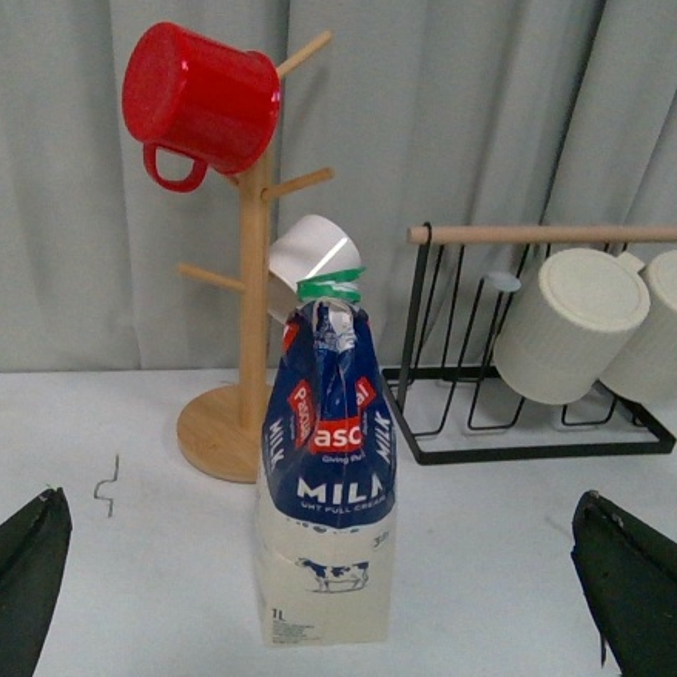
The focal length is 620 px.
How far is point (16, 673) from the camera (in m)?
0.084
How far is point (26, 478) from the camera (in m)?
0.485
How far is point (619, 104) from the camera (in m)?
0.476
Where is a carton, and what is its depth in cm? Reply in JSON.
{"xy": [329, 495], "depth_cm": 27.7}
